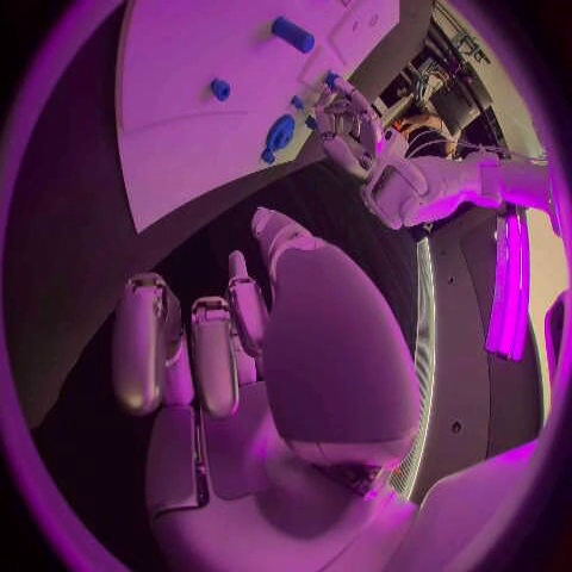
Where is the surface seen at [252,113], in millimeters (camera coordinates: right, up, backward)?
(-39, 178, -161)

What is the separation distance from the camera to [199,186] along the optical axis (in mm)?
196

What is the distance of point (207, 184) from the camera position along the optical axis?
0.208 metres

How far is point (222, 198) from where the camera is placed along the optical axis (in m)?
0.291

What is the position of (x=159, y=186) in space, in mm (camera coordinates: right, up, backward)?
(-136, 88, -135)

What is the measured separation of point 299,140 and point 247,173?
6.24 inches

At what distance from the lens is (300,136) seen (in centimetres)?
31.2

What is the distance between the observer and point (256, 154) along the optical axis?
248 millimetres

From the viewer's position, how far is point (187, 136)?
11.9cm

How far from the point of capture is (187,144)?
12.7cm

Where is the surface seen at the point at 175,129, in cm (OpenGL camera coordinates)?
(-9.8, 11.6, -10.2)

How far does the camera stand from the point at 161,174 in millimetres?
126

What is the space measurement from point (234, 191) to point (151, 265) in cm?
20.1

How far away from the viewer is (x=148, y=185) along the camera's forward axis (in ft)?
0.396
